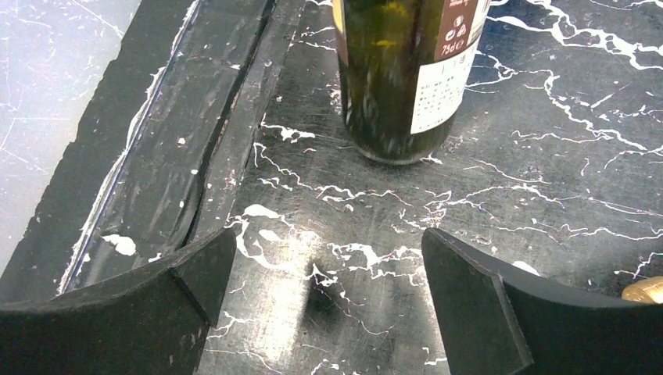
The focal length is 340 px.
Direction to move the gripper sideways, away from the gold cap near (643, 292): left.
From the camera's view, the hand is located, with respect to the greenish wine bottle, on the left.
The answer for where the gold cap near (643, 292) is vertically in the image relative to the greenish wine bottle is down.
